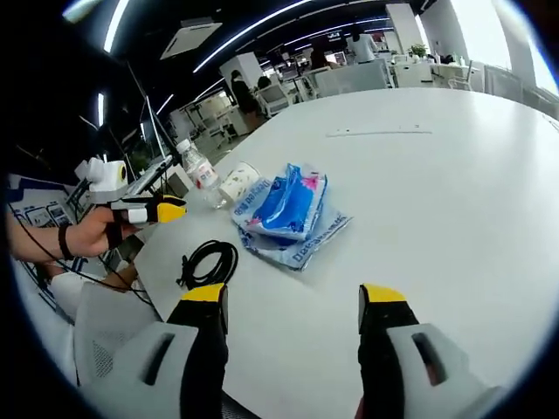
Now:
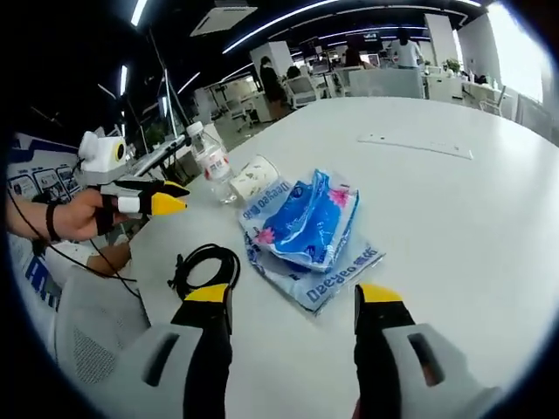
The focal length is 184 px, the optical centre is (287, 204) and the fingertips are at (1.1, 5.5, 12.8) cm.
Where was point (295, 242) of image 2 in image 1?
[278, 220]
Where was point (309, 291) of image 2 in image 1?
[295, 255]
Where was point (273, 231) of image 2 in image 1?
[261, 218]
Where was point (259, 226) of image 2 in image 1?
[249, 218]
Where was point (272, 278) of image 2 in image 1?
[264, 254]
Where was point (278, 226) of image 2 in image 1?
[264, 214]
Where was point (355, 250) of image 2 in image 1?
[329, 219]
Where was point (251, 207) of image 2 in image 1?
[240, 204]
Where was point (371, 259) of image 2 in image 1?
[342, 223]
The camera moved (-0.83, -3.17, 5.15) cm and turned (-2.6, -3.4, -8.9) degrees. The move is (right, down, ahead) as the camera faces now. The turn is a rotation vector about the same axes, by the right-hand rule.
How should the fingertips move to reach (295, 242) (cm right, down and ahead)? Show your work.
Match in image 1: (278, 220)
Lens distortion: small
With the camera's turn undone = (278, 220) rotated by (2.6, 3.4, 8.9) degrees = (287, 211)
Parallax in y = 211 - 242 = -31 px
Pixels from centre = 211 - 204 = 7 px
Depth = (focal length * move down - pixels from centre * move ahead) / parallax = (184 * (-3.17) - 7 * 5.15) / (-31) = (-583.28 - 36.05) / (-31) = -619.33 / (-31) = 20.0 cm
Right of the camera = (x - centre x) * depth / focal length = (295 - 287) * 20.0 / 184 = 0.9 cm
Down from the camera = (y - centre y) * depth / focal length = (242 - 204) * 20.0 / 184 = 4.1 cm
Offset = (right, down, depth) - fingertips = (0.9, 4.1, 20.0) - (1.1, 5.5, 12.8) = (-0.2, -1.4, 7.2) cm
Is that point where the fingertips would close? no
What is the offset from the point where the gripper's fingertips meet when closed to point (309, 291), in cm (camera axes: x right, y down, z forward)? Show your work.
Match in image 1: (295, 255)
Lens distortion: too large to triangulate
Depth ≈ 16.2 cm
Right of the camera ≈ 2.1 cm
Down from the camera ≈ 8.4 cm
Offset = (right, down, depth) - fingertips = (2.1, 8.4, 16.2) - (1.1, 5.5, 12.8) = (1.0, 2.9, 3.4) cm
Is that point where the fingertips would close? no
